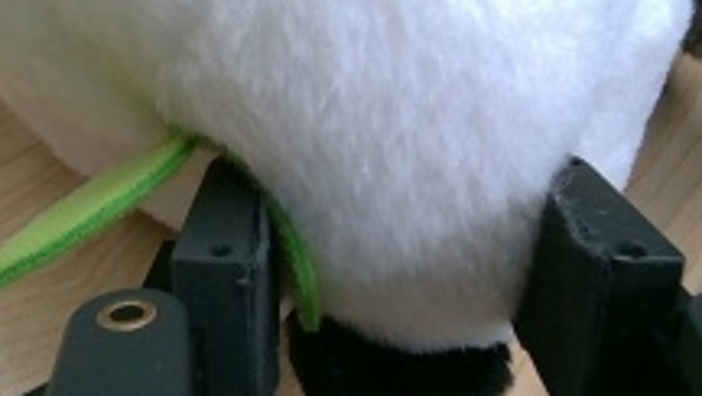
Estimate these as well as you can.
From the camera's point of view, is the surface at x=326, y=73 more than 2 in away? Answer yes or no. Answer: yes
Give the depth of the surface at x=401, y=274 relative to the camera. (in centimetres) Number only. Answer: 10.1
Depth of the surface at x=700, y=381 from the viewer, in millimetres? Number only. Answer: 66
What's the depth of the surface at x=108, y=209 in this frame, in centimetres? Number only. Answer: 8.2
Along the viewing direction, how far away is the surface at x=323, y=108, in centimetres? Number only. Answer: 9.0
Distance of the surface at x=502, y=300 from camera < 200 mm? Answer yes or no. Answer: yes
